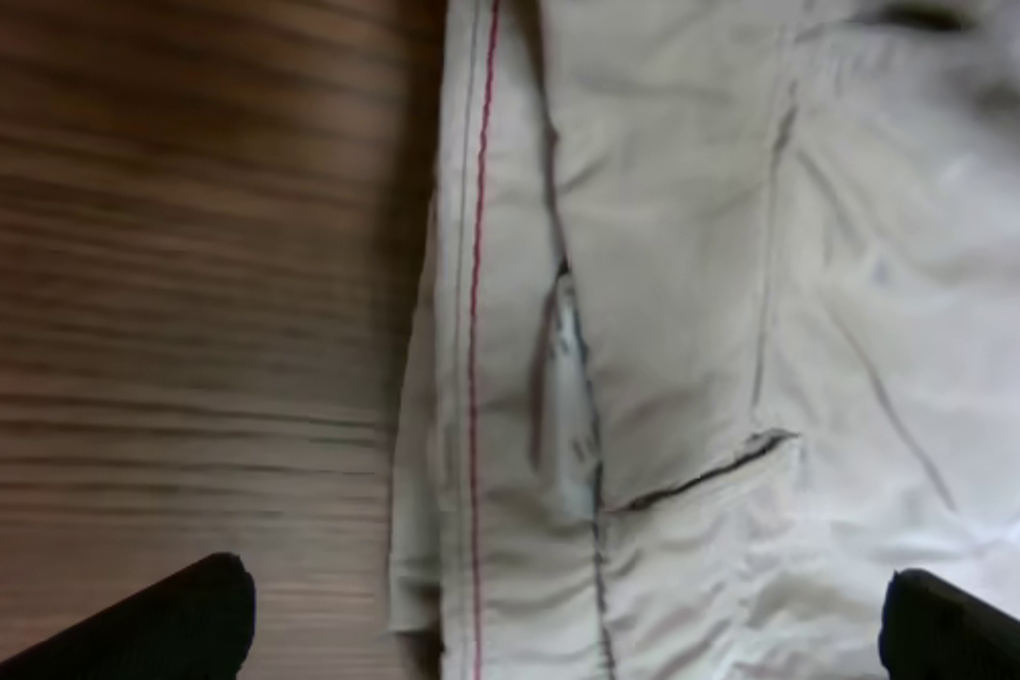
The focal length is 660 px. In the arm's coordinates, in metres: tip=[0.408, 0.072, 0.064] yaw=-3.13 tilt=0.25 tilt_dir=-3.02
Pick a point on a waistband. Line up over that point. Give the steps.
Waistband: pixel (428, 398)
Where the gripper would land: (496, 374)
Offset right in the picture: about -0.017 m
Offset up in the picture: about -0.007 m
Picture right, in the arm's axes = (cos(yaw), sin(yaw)) = (cos(-3.13), sin(-3.13)) = (-1.000, -0.012)
Picture up, in the arm's axes = (-sin(yaw), cos(yaw)) = (0.012, -1.000)
Move = offset right * picture right + offset up * picture up = -0.017 * (-1.000, -0.012) + (-0.007) * (0.012, -1.000) = (0.017, 0.007) m
New position = tip + move = (0.408, 0.072) + (0.017, 0.007) = (0.425, 0.079) m
Distance to move = sqrt(0.017^2 + 0.007^2) = 0.018 m
Lined up before moving (within 0.02 m)? 0.018 < 0.02, so yes
